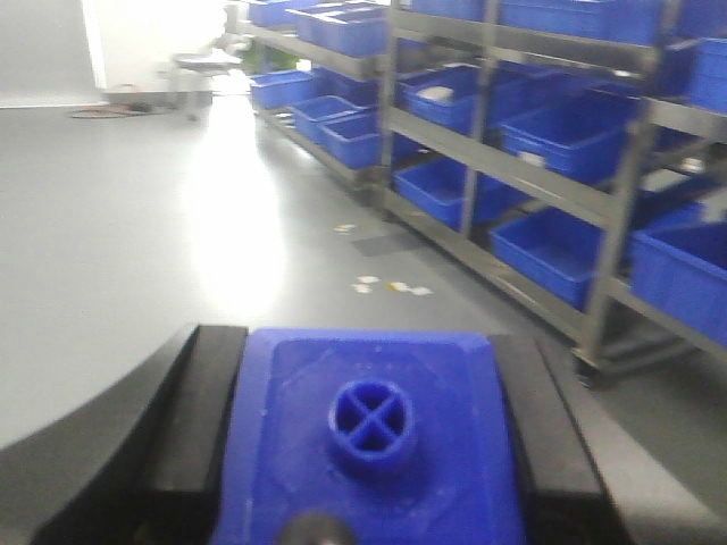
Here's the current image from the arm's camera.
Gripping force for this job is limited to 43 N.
1. Camera distance of the round cross-ribbed boss @ (x=372, y=419), in cm?
8.3
2. Estimate how far from the lens the point at (x=24, y=377) is. I need it in cm.
159.7
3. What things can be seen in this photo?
A blue part held in a dark gripper, metal shelves on wheels, blue bins and a shiny grey floor.
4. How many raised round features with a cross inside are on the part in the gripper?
There is one.
5. For this photo, is the point at (x=673, y=420) or the point at (x=103, y=199) closer to the camera?
point at (x=673, y=420)
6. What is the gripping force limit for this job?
43 N
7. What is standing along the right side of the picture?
Metal shelving on wheels
8. the depth at the point at (x=333, y=370), in cm?
9.4
